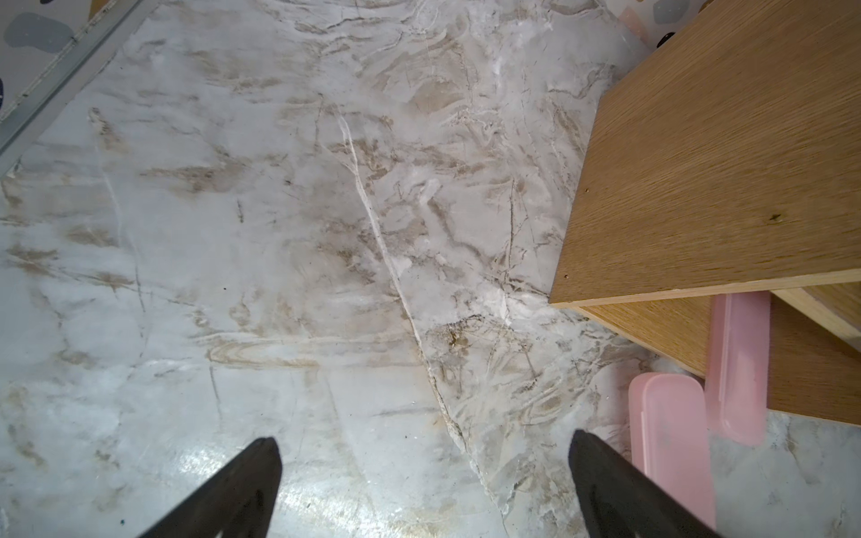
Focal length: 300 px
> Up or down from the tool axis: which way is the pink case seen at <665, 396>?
down
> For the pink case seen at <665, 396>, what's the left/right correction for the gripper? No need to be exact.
22 cm to the right
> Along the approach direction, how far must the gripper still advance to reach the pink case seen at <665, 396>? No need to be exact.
14 cm
